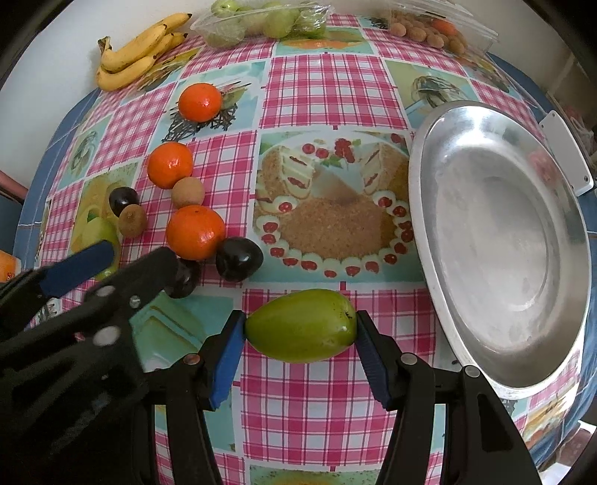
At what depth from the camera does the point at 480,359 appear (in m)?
0.104

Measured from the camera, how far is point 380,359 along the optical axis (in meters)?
0.075

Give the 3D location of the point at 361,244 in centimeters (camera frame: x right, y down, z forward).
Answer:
(3.9, -0.7, 13.5)

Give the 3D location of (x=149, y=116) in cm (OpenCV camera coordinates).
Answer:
(-17.4, -16.5, 18.9)

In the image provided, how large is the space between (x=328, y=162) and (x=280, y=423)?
176 millimetres

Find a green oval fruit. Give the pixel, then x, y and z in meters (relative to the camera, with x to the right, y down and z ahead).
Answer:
[302, 324], at (0.002, 0.029, 0.095)

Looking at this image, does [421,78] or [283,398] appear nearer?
[283,398]

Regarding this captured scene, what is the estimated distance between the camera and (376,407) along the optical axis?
11.2 cm

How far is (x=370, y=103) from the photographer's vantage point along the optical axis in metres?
0.159

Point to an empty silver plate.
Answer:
(503, 243)

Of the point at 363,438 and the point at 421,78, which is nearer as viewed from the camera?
the point at 363,438

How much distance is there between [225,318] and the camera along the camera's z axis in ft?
0.441

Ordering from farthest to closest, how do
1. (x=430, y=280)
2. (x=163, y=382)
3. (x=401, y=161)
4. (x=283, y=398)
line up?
1. (x=401, y=161)
2. (x=283, y=398)
3. (x=430, y=280)
4. (x=163, y=382)

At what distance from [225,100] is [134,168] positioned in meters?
0.113

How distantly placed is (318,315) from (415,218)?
0.067m

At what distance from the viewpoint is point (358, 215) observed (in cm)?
13.9

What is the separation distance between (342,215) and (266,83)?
0.515ft

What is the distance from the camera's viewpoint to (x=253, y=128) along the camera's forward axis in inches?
6.41

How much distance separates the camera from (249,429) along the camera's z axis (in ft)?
0.378
